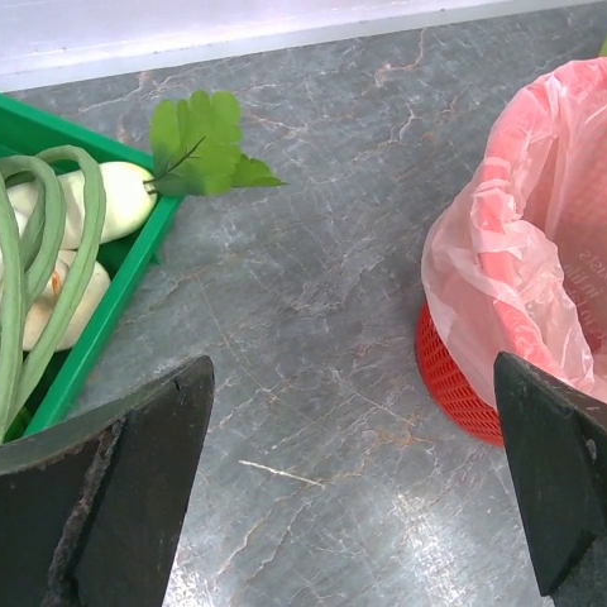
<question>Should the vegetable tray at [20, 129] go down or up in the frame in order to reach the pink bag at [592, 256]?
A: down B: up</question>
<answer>A</answer>
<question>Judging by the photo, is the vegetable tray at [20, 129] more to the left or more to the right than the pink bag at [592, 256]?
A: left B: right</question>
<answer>A</answer>
